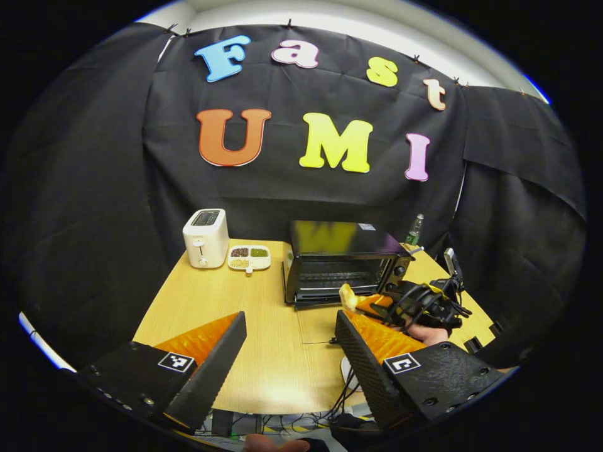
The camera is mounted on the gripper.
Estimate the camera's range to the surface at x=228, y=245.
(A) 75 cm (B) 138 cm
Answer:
(A) 75 cm
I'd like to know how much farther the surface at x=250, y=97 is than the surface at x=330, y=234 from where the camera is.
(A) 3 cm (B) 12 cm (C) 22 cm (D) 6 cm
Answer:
(B) 12 cm
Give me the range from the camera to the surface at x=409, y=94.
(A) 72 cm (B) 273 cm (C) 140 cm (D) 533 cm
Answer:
(A) 72 cm
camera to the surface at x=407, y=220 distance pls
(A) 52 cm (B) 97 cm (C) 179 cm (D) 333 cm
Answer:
(B) 97 cm
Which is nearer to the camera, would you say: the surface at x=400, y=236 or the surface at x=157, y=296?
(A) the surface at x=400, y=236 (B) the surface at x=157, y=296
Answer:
(B) the surface at x=157, y=296
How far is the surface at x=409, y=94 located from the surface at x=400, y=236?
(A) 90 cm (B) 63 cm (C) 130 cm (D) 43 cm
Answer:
(A) 90 cm
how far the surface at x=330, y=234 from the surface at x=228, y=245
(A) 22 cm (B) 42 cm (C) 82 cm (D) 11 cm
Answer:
(B) 42 cm
